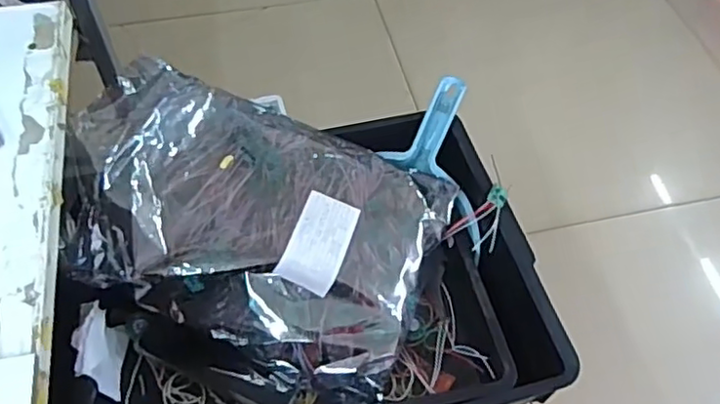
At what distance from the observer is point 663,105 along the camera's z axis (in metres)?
1.61

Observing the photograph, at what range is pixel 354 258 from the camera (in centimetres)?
61.9

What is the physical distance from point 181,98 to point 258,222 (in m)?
0.15

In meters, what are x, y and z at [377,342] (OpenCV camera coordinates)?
(0.016, 0.131, 0.596)

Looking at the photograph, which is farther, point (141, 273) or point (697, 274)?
point (697, 274)

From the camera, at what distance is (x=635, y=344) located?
3.995 ft

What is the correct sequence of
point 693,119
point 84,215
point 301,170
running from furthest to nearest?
point 693,119 → point 301,170 → point 84,215

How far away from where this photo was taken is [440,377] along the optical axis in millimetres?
638

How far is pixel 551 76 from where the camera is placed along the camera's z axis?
167.7 cm

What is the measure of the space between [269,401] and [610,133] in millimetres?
1333

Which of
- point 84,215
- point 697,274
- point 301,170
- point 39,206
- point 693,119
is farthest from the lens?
point 693,119

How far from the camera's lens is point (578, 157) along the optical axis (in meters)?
1.65

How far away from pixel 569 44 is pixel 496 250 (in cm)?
119.2

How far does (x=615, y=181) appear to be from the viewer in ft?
5.30

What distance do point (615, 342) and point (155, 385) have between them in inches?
37.70

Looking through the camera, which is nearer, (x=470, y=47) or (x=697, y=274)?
(x=697, y=274)

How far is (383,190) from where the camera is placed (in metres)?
0.66

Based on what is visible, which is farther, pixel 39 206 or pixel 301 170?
pixel 301 170

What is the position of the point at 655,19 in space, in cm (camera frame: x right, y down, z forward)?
(75.5, -46.8, 161.2)

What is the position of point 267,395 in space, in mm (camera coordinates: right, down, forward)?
(-88, 184, 603)

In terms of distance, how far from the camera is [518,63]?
1.68 metres

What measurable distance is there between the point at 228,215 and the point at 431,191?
219 millimetres

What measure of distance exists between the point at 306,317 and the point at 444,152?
0.26 meters
